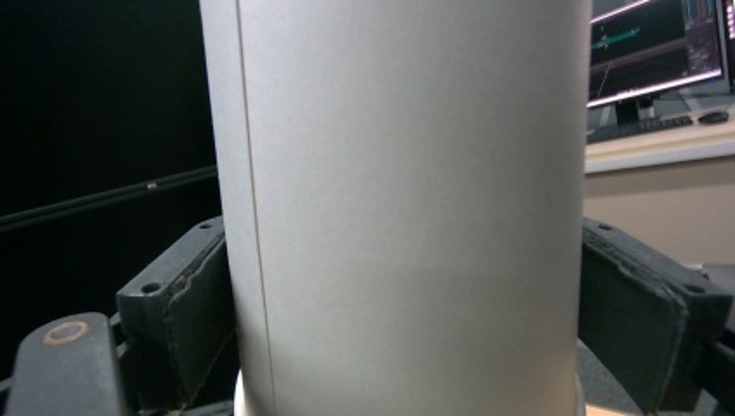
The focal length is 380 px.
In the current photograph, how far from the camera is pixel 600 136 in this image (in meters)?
1.497

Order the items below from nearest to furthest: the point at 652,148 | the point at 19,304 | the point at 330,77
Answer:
1. the point at 330,77
2. the point at 19,304
3. the point at 652,148

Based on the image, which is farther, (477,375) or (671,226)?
(671,226)

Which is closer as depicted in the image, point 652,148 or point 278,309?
point 278,309

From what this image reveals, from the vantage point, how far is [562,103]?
61mm

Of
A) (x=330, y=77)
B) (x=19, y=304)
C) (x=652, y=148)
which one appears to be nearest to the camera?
(x=330, y=77)

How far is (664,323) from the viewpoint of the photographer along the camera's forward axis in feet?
0.208

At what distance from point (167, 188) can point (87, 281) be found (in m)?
0.350

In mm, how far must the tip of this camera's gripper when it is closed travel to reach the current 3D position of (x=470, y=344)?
52

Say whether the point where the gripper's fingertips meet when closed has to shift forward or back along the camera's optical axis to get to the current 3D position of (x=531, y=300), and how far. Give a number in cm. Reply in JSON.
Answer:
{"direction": "back", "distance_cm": 4.6}

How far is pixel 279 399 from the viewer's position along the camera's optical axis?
0.071 meters

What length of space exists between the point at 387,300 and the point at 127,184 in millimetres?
1324

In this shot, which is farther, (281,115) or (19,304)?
(19,304)

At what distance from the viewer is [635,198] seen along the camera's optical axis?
4.076ft

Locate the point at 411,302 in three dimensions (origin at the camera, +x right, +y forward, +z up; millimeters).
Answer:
(7, 61, -15)

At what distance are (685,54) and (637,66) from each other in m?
0.143

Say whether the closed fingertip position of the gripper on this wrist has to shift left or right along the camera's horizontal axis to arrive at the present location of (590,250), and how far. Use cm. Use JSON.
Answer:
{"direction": "right", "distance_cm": 3.9}

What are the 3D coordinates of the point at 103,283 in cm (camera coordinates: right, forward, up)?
(-77.1, 109.3, -22.2)

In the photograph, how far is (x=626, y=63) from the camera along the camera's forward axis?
1463mm

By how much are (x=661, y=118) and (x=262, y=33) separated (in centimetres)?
189.0

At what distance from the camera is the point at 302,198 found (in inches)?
2.39

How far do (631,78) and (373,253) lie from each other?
1.822 m

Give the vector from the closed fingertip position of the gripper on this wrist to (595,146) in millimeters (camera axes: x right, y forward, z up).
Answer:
(834, 1268, 232)

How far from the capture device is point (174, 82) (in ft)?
4.253

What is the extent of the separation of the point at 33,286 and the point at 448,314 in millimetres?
1296

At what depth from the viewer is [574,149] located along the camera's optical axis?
2.55 inches

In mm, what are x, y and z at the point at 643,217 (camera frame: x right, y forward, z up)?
(926, 1248, -33)
